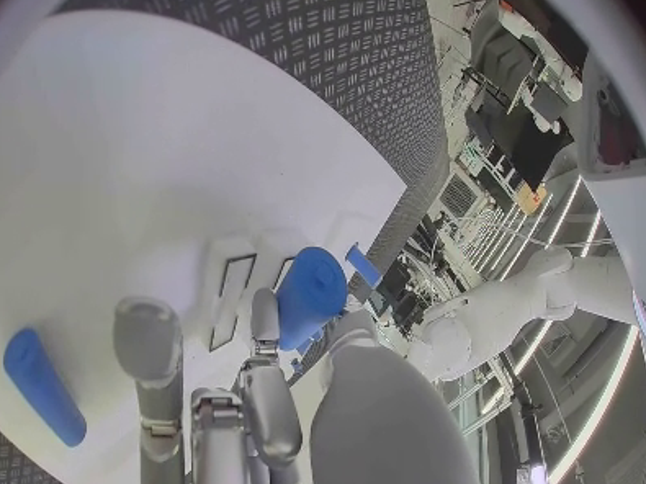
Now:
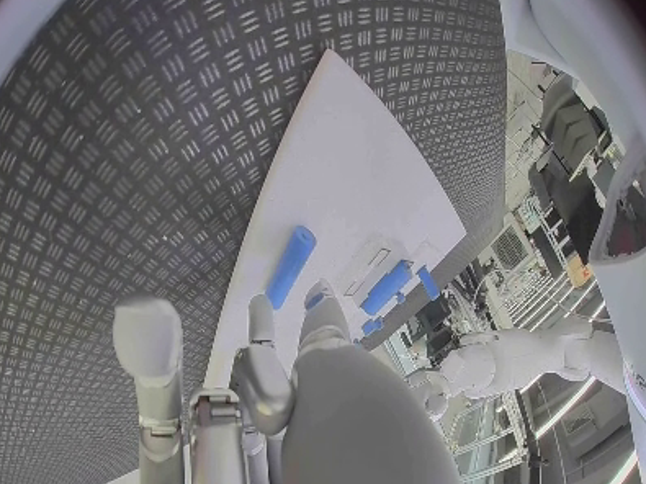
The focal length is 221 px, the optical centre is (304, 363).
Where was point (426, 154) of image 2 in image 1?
[257, 42]
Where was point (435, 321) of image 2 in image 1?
[397, 289]
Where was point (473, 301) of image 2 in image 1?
[431, 262]
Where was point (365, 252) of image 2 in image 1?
[210, 274]
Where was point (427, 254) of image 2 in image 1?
[354, 228]
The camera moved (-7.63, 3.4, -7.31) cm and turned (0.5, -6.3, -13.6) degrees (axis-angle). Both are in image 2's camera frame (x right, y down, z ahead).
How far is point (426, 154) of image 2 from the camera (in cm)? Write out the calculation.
Same point in image 1: (257, 42)
Lens distortion: too large to triangulate
Depth by eye ≈ 11.5 cm
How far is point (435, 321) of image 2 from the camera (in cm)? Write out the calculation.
Same point in image 1: (397, 289)
Lens distortion: too large to triangulate
Depth by eye ≈ 168.5 cm
